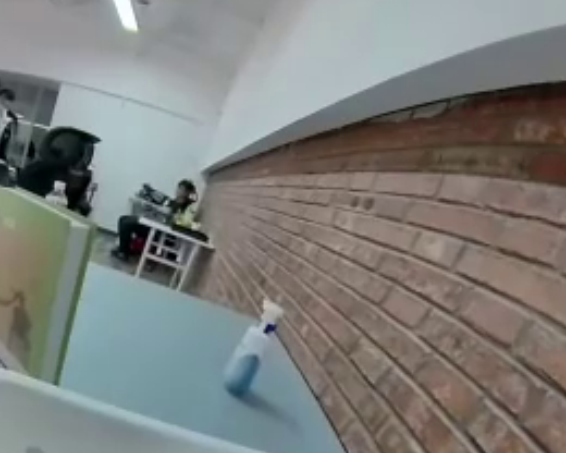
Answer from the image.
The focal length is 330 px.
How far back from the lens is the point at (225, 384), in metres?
0.542 m or so.
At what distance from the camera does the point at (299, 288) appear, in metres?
Roughly 1.015 m from the viewpoint.
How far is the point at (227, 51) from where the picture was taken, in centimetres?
About 417.6 cm from the camera.
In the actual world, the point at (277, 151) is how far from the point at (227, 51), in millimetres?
Close to 2973 mm.
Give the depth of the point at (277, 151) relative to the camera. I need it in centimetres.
I'd estimate 184.3 cm.
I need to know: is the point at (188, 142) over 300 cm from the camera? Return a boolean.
True
